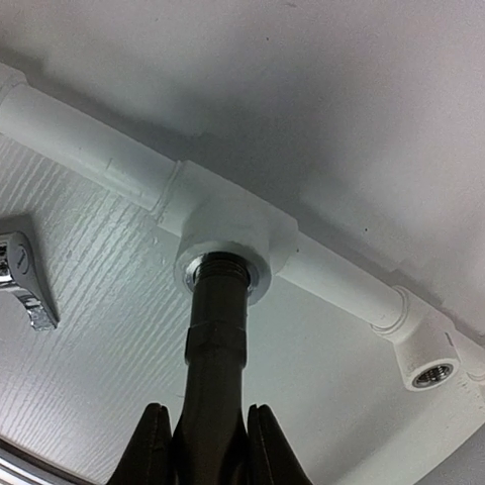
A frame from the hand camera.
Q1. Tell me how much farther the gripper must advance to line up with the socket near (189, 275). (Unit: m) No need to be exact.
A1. 0.05 m more.

